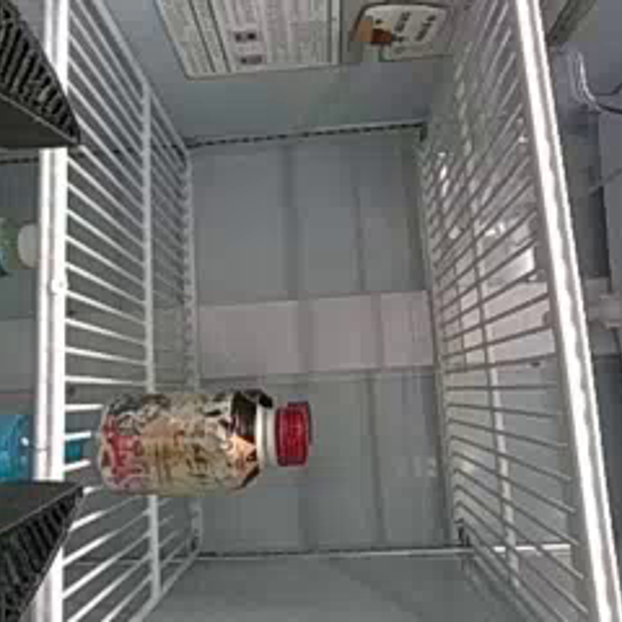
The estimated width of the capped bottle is 2.5 in.
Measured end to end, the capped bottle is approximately 5.2 in.
